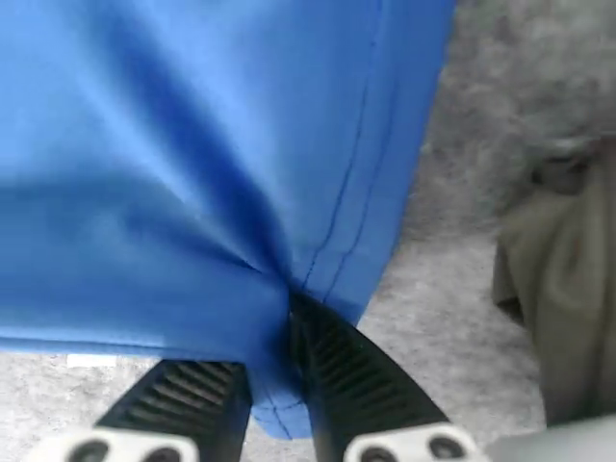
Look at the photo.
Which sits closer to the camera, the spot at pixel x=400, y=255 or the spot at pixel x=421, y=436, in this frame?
The spot at pixel x=421, y=436.
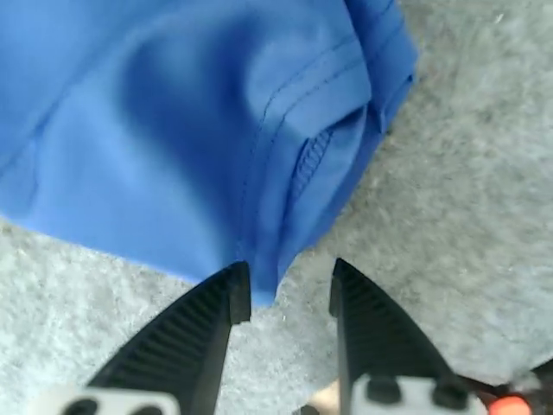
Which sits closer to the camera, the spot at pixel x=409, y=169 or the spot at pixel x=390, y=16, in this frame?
The spot at pixel x=390, y=16.
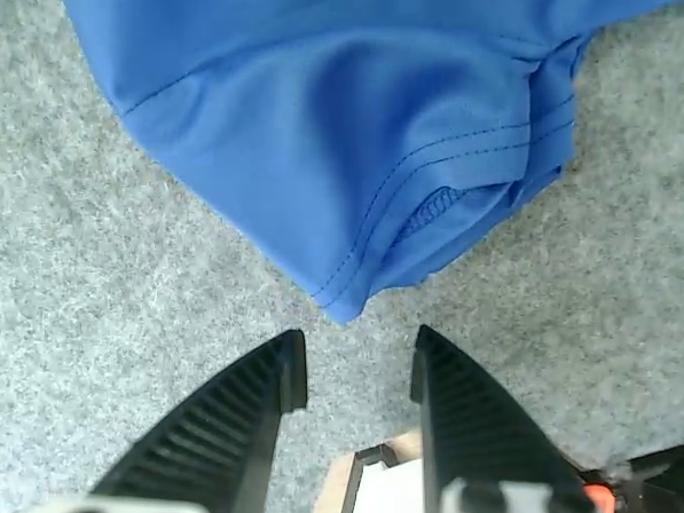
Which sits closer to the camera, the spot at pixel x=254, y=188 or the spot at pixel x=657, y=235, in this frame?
The spot at pixel x=254, y=188.
